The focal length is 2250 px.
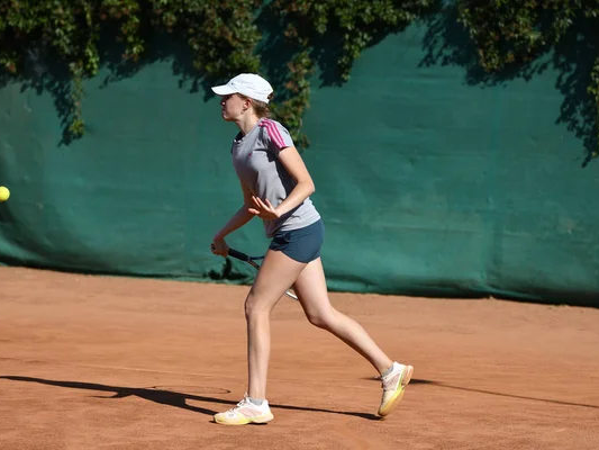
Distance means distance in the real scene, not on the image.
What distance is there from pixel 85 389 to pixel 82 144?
1001cm

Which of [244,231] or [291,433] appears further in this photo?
[244,231]

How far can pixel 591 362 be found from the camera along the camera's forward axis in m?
14.8

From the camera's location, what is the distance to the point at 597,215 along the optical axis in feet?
61.4

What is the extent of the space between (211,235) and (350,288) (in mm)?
1605

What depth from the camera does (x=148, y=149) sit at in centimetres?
2100

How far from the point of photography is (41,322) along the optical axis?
669 inches

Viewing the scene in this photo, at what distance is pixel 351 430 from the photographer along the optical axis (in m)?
9.90

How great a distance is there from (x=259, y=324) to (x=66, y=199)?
11.8 meters

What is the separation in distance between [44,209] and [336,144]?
3.33 meters

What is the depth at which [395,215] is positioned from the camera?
19640 mm

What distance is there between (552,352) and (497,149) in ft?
12.6

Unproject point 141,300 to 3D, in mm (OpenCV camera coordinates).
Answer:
(-1357, 649, 19299)

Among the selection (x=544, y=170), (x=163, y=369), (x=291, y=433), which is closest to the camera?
(x=291, y=433)

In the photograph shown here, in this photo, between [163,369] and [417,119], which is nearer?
[163,369]

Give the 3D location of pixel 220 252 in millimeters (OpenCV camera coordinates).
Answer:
(-370, 130, 10610)

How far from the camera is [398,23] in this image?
1953cm

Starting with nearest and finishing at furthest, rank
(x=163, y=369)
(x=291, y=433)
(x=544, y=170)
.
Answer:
1. (x=291, y=433)
2. (x=163, y=369)
3. (x=544, y=170)

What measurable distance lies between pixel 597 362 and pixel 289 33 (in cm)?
618

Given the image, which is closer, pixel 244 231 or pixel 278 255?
pixel 278 255

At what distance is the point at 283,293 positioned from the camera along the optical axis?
9.95 m

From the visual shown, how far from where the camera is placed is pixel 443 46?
19.4 m

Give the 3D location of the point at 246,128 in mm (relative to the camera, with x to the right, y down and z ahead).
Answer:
(-237, -430, 10094)
